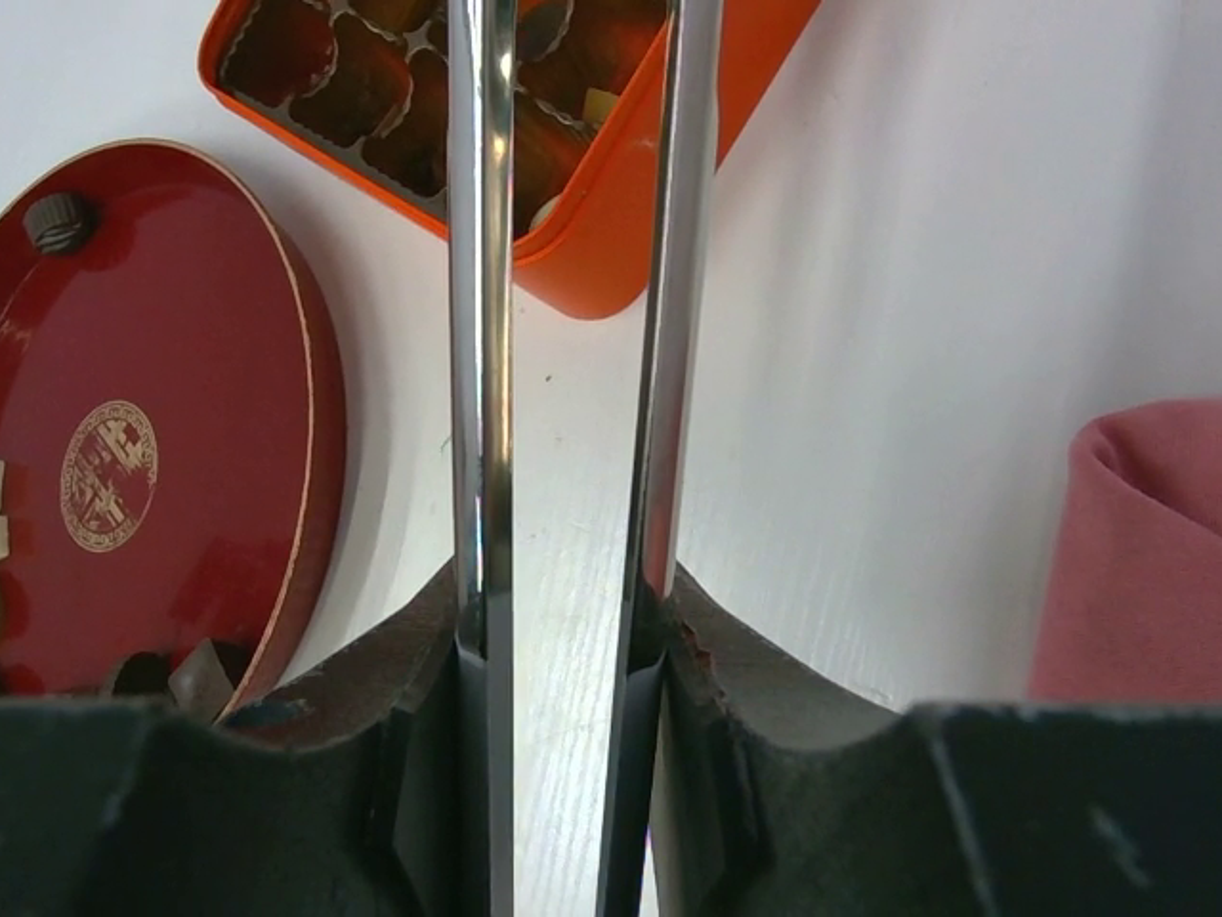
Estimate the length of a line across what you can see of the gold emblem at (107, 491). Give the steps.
Physical size: about 6.9 cm
Edge pixels: (104, 550), (114, 401)
Size in pixels = sqrt((114 - 104)^2 + (550 - 401)^2) = 149 px
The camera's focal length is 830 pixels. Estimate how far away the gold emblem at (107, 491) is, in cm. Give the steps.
Depth = focal length * physical size / size in pixels = 830 * 6.9 / 149 = 38.4 cm
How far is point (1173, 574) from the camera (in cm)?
16.0
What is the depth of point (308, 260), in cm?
34.3
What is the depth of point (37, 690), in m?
0.378
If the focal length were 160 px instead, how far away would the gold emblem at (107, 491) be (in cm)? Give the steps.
Depth = focal length * physical size / size in pixels = 160 * 6.9 / 149 = 7.4 cm
